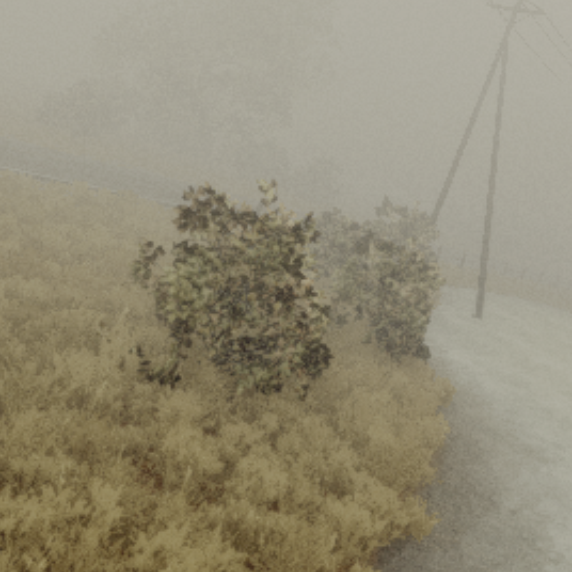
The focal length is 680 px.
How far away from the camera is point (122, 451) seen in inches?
326

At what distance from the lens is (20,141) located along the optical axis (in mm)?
28925

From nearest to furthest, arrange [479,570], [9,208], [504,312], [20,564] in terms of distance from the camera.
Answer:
1. [20,564]
2. [479,570]
3. [9,208]
4. [504,312]

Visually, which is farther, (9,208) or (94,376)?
(9,208)

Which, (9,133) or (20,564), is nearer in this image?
(20,564)

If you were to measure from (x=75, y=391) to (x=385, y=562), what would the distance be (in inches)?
161

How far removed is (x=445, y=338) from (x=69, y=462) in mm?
14609

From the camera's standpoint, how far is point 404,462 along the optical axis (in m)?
8.97

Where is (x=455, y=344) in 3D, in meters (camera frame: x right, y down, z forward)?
(4.95, 1.63, 19.69)

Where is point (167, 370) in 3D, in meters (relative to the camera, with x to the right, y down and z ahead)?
(-1.39, 0.97, 9.58)

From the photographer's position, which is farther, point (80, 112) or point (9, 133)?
point (80, 112)

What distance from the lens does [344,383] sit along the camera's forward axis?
465 inches

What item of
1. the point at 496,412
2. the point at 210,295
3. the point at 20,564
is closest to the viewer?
the point at 20,564

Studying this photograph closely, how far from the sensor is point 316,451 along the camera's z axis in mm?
8807

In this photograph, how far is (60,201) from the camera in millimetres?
17962

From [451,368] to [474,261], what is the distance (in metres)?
29.1

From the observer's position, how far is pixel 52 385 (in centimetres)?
907

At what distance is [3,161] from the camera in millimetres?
22755

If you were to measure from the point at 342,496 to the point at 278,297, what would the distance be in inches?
99.2

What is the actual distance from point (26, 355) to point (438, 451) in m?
6.07
